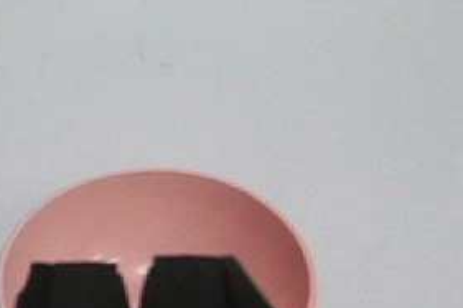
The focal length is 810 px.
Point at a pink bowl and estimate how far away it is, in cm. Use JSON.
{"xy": [126, 218], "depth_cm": 40.3}
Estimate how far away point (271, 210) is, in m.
0.377
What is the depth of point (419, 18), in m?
0.654
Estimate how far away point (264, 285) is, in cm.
36.8
